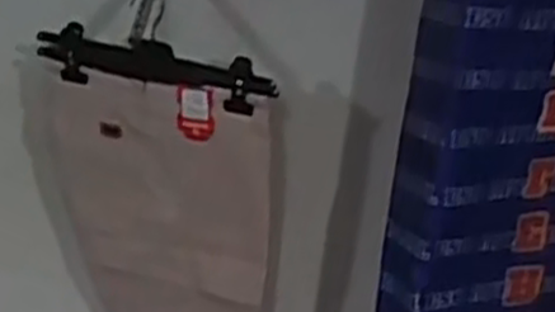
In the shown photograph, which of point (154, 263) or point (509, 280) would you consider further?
point (154, 263)

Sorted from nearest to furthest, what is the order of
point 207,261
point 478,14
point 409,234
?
1. point 478,14
2. point 409,234
3. point 207,261

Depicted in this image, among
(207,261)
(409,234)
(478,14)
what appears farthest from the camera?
(207,261)

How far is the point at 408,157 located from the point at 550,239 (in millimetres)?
217

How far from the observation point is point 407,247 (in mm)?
1218

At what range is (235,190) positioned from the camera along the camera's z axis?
52.23 inches

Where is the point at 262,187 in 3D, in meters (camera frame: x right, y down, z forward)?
(-0.020, 0.042, 1.320)

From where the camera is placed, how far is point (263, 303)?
1.41 meters

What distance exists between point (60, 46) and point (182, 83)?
18.4cm

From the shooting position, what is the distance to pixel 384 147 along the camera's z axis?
4.226 feet

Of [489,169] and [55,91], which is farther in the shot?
[55,91]

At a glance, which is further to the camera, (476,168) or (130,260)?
(130,260)

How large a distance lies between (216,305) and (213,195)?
0.16m

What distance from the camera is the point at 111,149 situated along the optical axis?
52.77 inches

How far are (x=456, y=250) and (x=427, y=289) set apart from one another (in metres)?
0.06

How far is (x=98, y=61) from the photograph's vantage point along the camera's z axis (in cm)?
128.3

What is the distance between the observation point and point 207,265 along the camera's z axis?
54.52 inches

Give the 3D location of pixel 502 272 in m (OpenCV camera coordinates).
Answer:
(0.285, 0.148, 1.252)

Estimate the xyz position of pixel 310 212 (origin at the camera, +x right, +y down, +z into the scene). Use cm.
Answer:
(4.5, 7.7, 135.0)

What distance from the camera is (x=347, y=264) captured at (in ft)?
4.49

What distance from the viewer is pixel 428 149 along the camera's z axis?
114.6 centimetres

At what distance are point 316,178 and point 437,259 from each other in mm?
212

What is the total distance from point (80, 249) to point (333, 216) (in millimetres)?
390
